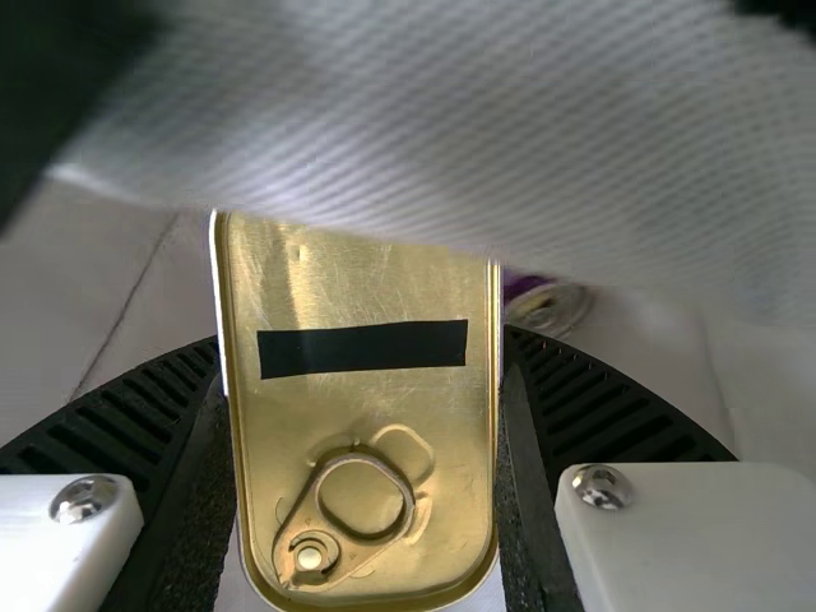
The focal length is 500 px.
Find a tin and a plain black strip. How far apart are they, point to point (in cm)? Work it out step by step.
Tin: at (361, 343), depth ≈ 9.9 cm
Plain black strip: at (415, 343), depth ≈ 10.1 cm
Gap in the image plane ≈ 1.1 cm
Depth gap = 10.1 − 9.9 = 0.2 cm
Distance = √(gap in the image plane² + depth gap²) = √(1.1² + 0.2²) = 1.1 cm
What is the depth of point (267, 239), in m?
0.095
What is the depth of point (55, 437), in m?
0.079
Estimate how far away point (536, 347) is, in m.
0.106
